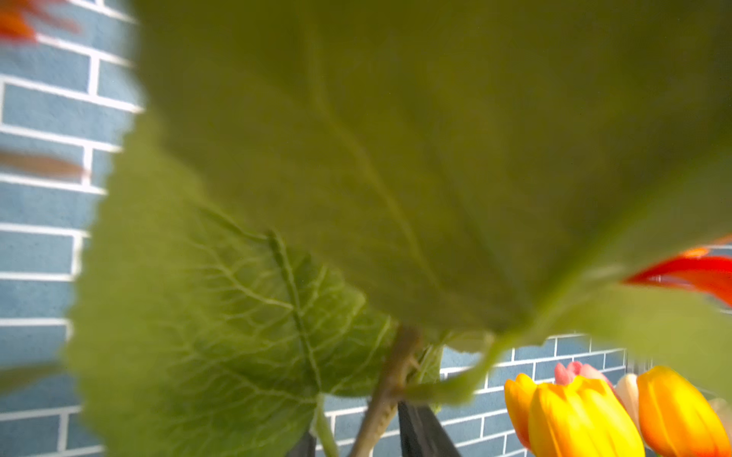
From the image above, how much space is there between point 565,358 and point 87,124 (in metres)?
0.816

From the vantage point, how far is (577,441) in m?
0.125

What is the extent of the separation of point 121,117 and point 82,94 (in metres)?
0.033

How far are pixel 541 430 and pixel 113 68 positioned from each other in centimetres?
44.4

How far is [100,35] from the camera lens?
0.252m

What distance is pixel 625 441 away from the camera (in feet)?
0.438

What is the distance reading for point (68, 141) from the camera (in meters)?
0.246

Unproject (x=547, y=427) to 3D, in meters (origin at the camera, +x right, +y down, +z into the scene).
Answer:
(0.098, 0.088, 0.132)

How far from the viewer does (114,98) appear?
0.844ft

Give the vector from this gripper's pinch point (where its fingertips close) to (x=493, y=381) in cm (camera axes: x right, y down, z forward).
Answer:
(23.8, 17.4, 35.5)

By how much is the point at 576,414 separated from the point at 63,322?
0.414 metres

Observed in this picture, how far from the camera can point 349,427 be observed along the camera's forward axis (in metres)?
0.354

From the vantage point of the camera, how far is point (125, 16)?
258mm

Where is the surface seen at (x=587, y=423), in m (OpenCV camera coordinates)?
(0.116, 0.084, 0.129)

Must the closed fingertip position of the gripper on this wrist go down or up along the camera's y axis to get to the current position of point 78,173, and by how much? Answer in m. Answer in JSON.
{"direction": "up", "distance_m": 0.116}

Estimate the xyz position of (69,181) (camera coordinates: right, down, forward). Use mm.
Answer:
(-278, -57, 247)

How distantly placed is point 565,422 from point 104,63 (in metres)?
0.452

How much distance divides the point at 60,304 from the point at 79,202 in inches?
3.67

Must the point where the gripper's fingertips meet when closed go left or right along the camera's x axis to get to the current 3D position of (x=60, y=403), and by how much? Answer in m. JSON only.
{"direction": "left", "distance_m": 0.291}

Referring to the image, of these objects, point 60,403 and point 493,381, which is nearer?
point 60,403

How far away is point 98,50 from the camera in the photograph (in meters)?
0.252

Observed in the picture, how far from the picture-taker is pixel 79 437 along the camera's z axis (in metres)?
0.255
